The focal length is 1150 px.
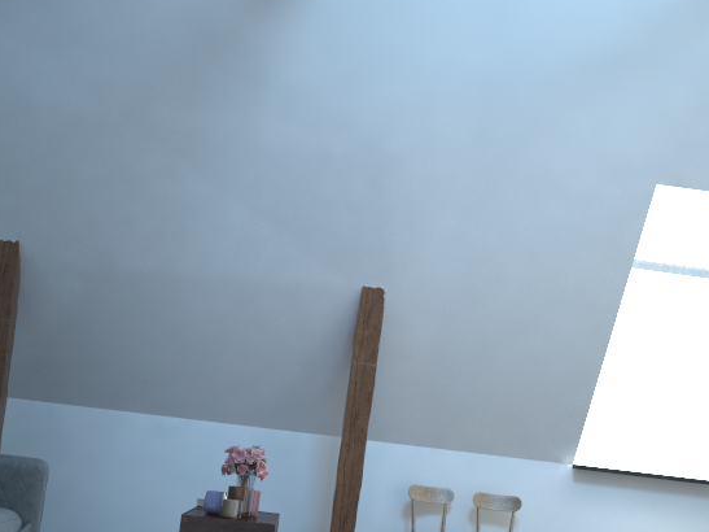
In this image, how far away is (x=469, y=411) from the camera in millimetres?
7518

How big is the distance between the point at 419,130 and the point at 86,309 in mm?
2398

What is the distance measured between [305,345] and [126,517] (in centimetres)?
165

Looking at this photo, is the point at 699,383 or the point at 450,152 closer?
the point at 450,152

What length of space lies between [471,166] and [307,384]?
6.13 ft

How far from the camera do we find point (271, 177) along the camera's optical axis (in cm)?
669

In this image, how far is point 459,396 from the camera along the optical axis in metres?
7.46

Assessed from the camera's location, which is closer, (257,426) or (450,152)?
(450,152)

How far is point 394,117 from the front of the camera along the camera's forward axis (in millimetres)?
6459

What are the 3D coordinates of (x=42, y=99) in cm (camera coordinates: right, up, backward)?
(-173, 92, -651)

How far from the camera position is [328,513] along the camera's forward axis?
759 centimetres

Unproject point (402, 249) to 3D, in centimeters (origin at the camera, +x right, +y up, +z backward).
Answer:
(29, 10, -690)

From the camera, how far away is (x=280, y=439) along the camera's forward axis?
7660 mm

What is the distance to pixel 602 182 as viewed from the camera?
6603 millimetres

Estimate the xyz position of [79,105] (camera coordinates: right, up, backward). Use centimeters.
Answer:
(-153, 89, -652)

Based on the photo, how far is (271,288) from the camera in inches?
279

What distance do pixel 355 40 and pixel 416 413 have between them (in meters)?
2.57

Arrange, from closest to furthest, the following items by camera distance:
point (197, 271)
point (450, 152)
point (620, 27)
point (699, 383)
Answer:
point (620, 27) < point (450, 152) < point (197, 271) < point (699, 383)

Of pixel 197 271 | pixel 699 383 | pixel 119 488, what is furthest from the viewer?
pixel 699 383

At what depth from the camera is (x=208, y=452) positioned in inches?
300

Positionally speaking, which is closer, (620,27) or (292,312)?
(620,27)

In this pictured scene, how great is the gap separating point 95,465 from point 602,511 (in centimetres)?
340

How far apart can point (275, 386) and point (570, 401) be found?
1.93 metres
